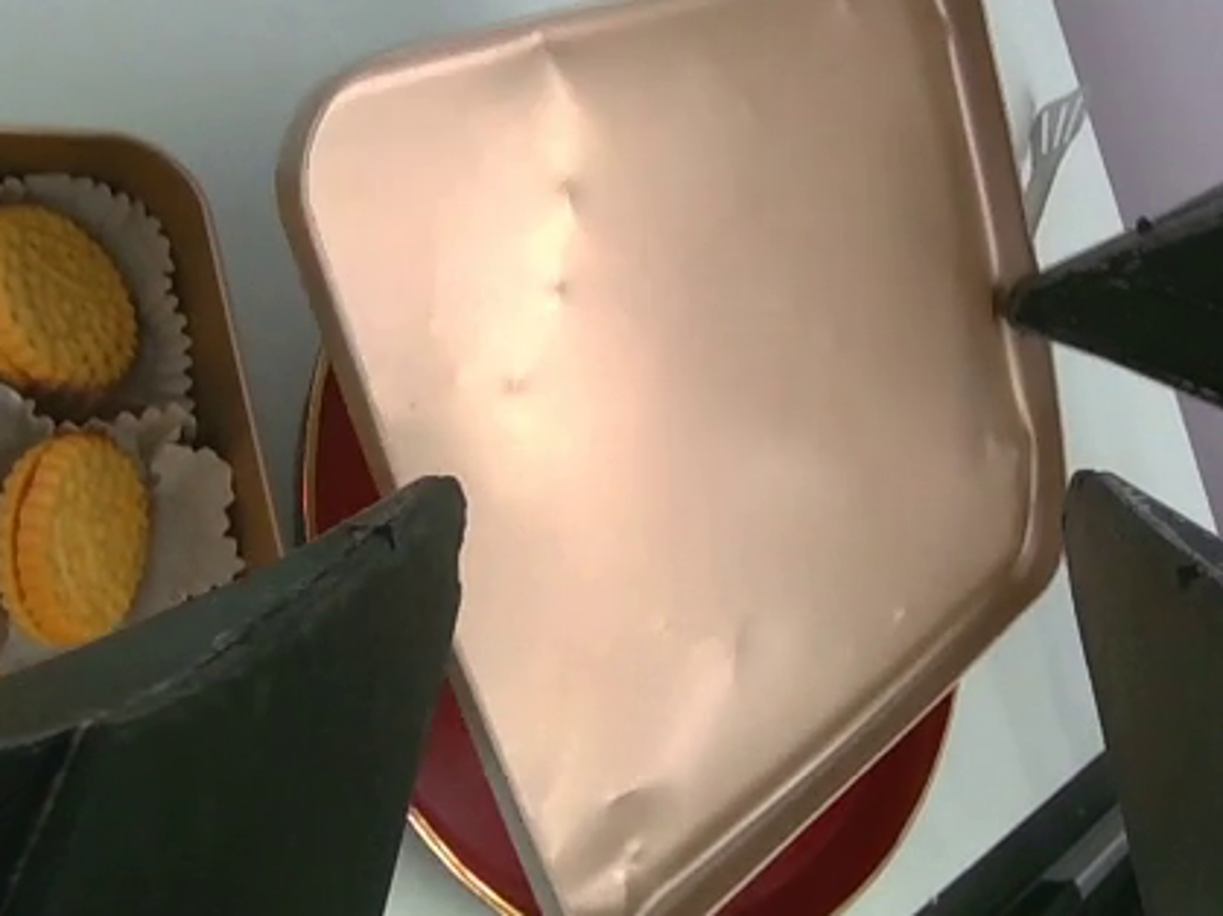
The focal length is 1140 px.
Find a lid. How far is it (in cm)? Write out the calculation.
Location: (658, 266)
Edges: (606, 8), (809, 818)
Size in pixels = √((809 − 606)² + (818 − 8)²) = 835 px
True size ≈ 18.9 cm
Distance from the camera = focal length × true size / size in pixels = 1140 × 18.9 / 835 = 25.8 cm
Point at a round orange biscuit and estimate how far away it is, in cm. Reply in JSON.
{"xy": [42, 304], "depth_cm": 26.1}
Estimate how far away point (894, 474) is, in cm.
30.3
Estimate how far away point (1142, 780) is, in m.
0.119
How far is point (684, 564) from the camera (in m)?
0.254
